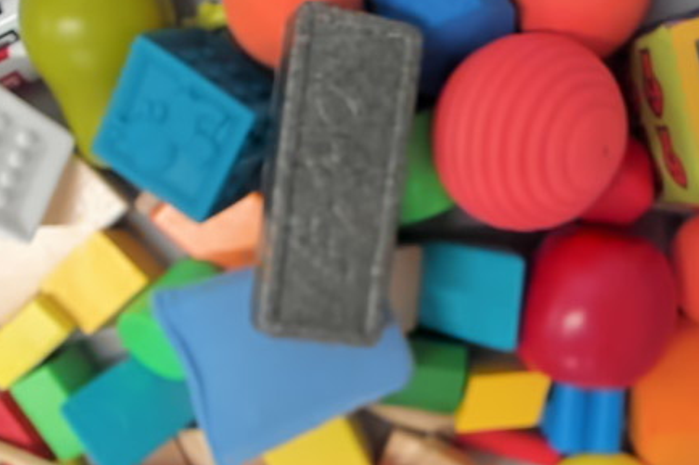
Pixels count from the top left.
To fit around the grey eraser at pixel 350,74, the fingers should spread 5.3cm.
From where the picture was taken, the grey eraser at pixel 350,74 is about 31.6cm away.
At its longest, the grey eraser at pixel 350,74 measures roughly 12.6cm.
